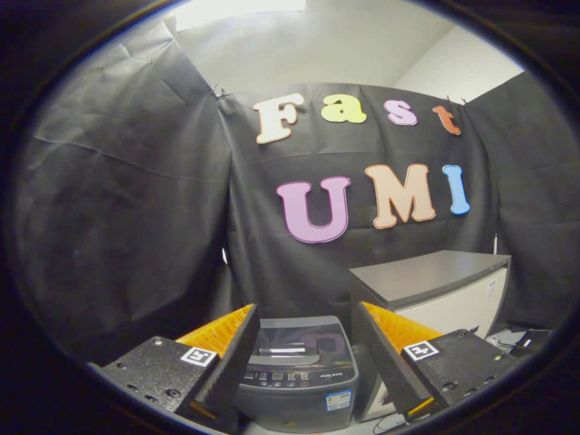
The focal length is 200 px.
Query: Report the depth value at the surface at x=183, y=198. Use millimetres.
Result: about 483 mm
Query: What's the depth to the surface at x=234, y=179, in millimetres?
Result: about 662 mm
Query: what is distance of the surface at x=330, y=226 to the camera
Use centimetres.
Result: about 60.4 cm
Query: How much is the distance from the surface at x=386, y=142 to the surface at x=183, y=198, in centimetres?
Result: about 70.0 cm
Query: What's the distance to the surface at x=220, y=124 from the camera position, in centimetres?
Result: about 69.6 cm
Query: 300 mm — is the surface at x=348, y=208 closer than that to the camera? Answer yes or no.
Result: no
